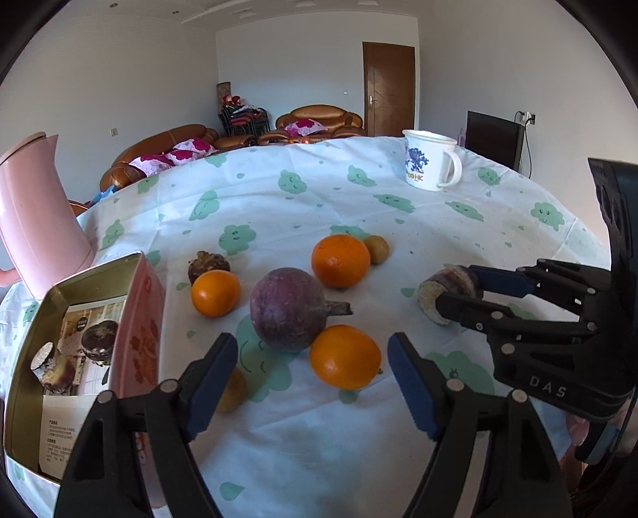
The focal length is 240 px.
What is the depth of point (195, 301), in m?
0.165
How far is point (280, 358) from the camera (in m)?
0.150
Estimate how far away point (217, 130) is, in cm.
352.9
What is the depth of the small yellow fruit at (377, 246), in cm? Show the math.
Physical size ≈ 2.5 cm
Endpoints: (373, 235), (383, 262)
Apparent size = √((383 − 373)² + (262 − 235)²) = 29 px
Distance from the camera = focal length × physical size / apparent size = 240 × 2.5 / 29 = 20.7 cm
